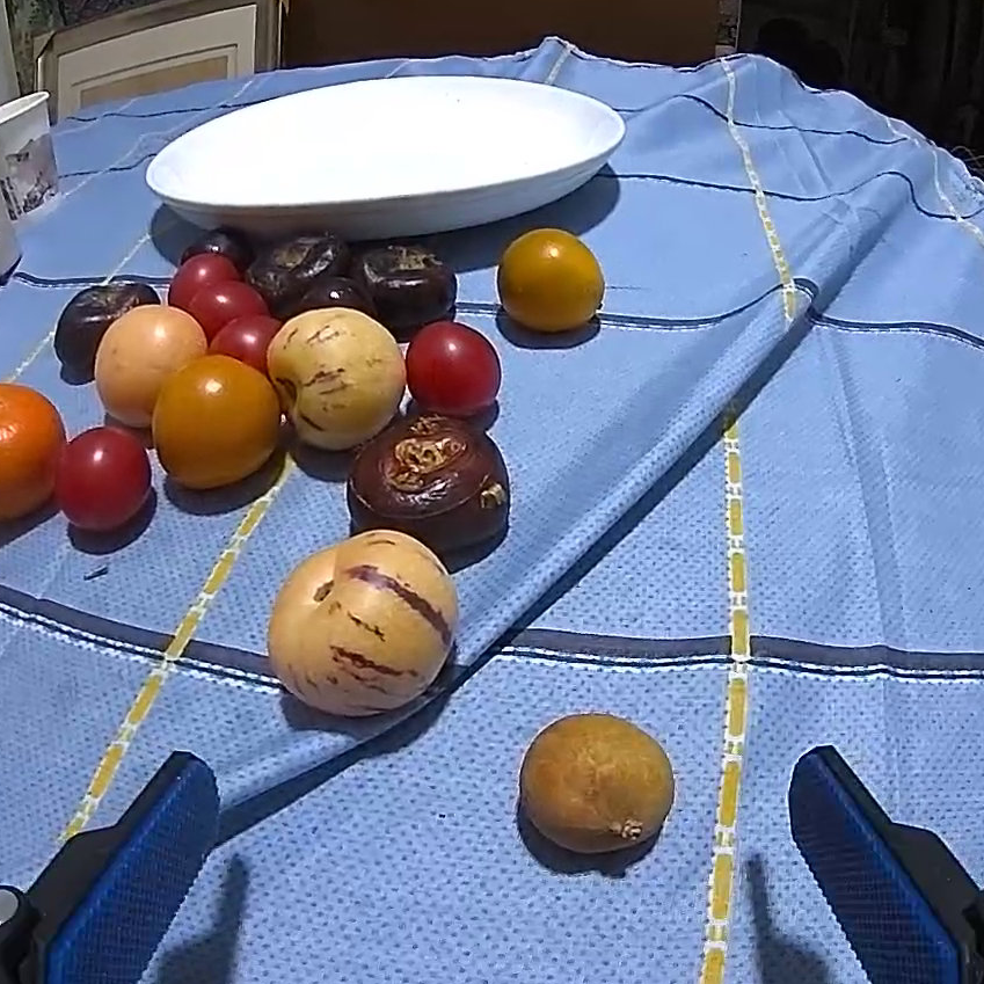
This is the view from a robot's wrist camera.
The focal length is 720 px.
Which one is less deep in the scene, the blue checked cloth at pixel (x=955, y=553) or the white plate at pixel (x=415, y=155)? The blue checked cloth
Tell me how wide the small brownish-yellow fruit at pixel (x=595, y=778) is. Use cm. Roughly 2.8 centimeters
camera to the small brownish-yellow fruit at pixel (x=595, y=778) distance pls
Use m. Roughly 0.121 meters
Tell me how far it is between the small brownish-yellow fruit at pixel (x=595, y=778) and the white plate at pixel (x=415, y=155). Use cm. Roughly 37.1 centimeters
